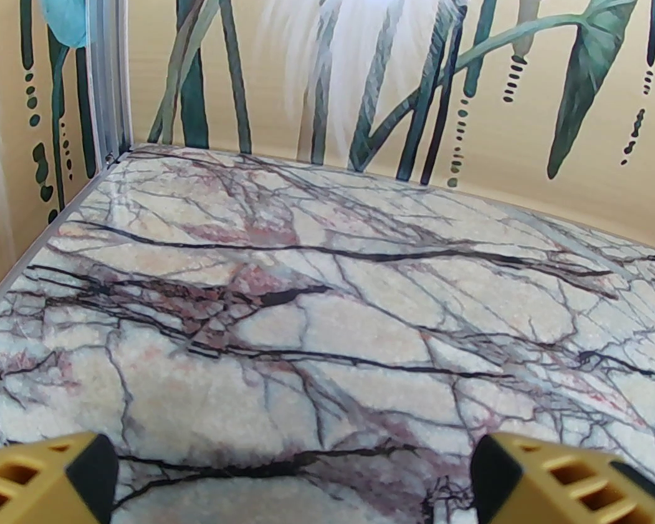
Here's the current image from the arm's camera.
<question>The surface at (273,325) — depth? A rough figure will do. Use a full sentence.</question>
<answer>By my estimate, the surface at (273,325) is 25 centimetres from the camera.</answer>
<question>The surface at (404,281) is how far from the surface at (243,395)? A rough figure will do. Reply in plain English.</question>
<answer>Straight-line distance, the surface at (243,395) to the surface at (404,281): 15 centimetres.</answer>
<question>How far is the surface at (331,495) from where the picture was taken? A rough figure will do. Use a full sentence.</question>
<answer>The distance from the camera to the surface at (331,495) is 18 centimetres.</answer>
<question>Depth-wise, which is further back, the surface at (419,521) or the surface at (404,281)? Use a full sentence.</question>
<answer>Comparing how far the surface at (419,521) and the surface at (404,281) are from the camera, the farther is the surface at (404,281).</answer>
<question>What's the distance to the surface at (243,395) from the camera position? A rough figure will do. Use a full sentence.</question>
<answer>Seen from the camera, the surface at (243,395) lies at a depth of 21 centimetres.</answer>
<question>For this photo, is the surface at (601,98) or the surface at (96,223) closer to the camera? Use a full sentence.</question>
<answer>Between the surface at (601,98) and the surface at (96,223), the one closer to the camera is the surface at (96,223).</answer>
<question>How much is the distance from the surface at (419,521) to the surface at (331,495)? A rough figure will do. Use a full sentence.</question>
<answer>The 3D distance between the surface at (419,521) and the surface at (331,495) comes to 5 centimetres.</answer>
